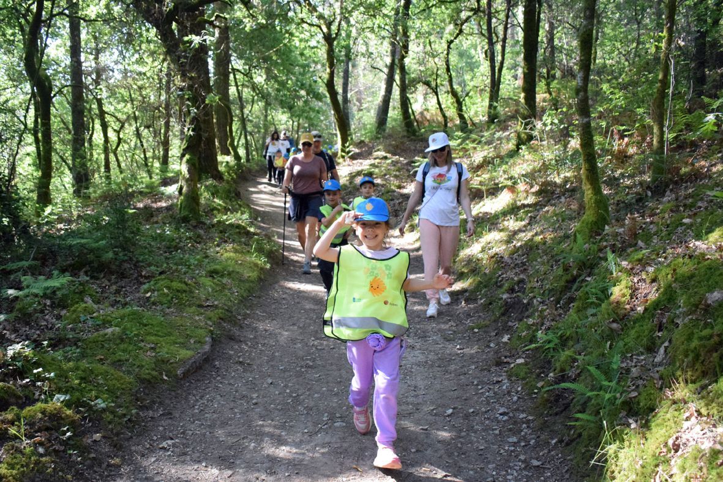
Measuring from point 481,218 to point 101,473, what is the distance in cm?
848

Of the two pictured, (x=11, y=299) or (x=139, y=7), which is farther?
(x=139, y=7)

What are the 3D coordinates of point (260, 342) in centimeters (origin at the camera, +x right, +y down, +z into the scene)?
(-137, 138, 688)

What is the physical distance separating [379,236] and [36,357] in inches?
122

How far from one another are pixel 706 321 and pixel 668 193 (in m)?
3.26

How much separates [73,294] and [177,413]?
2.38 metres

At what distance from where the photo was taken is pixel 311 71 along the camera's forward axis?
80.8 feet

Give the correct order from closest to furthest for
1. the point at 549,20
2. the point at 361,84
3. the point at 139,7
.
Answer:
1. the point at 139,7
2. the point at 549,20
3. the point at 361,84

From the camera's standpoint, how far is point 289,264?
1112cm

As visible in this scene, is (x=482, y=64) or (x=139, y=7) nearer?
(x=139, y=7)

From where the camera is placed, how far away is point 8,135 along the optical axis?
8016 mm

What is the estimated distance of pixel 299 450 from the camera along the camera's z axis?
4246 mm

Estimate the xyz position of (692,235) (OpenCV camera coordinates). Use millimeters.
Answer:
(3230, -54, 4949)

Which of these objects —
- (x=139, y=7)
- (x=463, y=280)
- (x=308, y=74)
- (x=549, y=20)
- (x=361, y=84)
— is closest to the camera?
(x=463, y=280)

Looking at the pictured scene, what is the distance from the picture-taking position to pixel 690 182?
638cm

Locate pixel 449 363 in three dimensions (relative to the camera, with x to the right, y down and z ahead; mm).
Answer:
(1035, 1438, 5961)

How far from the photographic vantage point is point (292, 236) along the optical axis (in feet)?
45.2

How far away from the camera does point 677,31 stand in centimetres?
983

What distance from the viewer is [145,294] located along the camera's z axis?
6934 millimetres

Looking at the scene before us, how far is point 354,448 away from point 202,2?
9738 millimetres

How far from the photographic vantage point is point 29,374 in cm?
417

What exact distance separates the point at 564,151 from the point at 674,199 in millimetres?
4126
